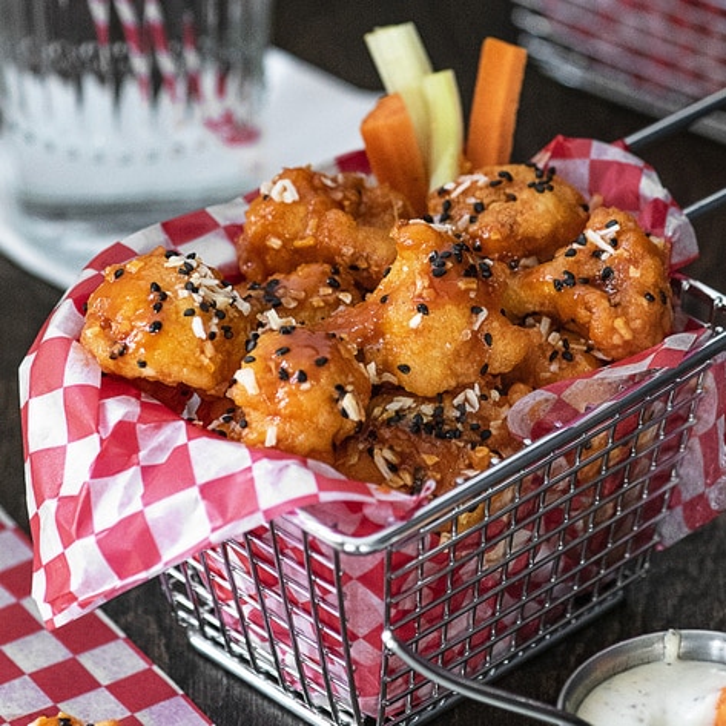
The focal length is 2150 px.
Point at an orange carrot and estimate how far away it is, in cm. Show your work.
Pixel: (495, 103)
Opposite edges: (485, 165), (504, 42)
Span in the image = sqrt((504 - 485)**2 + (165 - 42)**2) = 124 px
Physical span ~ 4.0 cm
Distance from the camera = focal length * physical span / span in the image = 2150 * 4.0 / 124 = 69.4 cm
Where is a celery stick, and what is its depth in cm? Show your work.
Pixel: (444, 126)
Opposite edges: (442, 71), (444, 183)
Span in the image = sqrt((444 - 442)**2 + (183 - 71)**2) = 112 px
Physical span ~ 3.6 cm
Distance from the camera = focal length * physical span / span in the image = 2150 * 3.6 / 112 = 69.1 cm
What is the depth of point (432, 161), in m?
0.692
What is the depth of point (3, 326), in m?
0.791
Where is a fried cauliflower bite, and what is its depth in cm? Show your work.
Pixel: (435, 315)
Opposite edges: (330, 316), (528, 335)
Span in the image = sqrt((528 - 330)**2 + (335 - 316)**2) = 199 px
Physical span ~ 5.5 cm
Distance from the camera = focal length * physical span / span in the image = 2150 * 5.5 / 199 = 59.4 cm
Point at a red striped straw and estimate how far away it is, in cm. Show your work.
Pixel: (191, 56)
Opposite edges: (186, 11), (195, 100)
Span in the image = sqrt((195 - 186)**2 + (100 - 11)**2) = 89 px
Physical span ~ 3.7 cm
Distance from the camera = focal length * physical span / span in the image = 2150 * 3.7 / 89 = 89.4 cm
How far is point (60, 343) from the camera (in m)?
0.599
